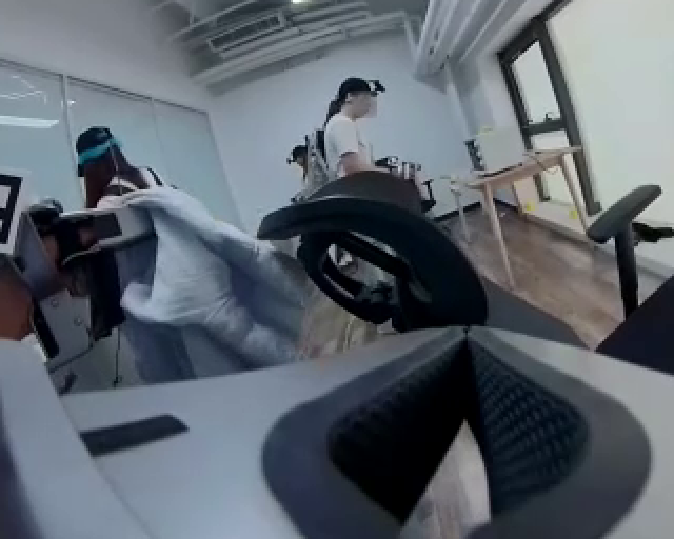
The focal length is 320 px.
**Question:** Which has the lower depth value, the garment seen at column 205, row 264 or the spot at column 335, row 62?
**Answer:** The garment seen at column 205, row 264

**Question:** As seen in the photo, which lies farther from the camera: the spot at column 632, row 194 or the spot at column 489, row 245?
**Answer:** The spot at column 489, row 245

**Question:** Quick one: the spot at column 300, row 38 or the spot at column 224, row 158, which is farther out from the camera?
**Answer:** The spot at column 224, row 158

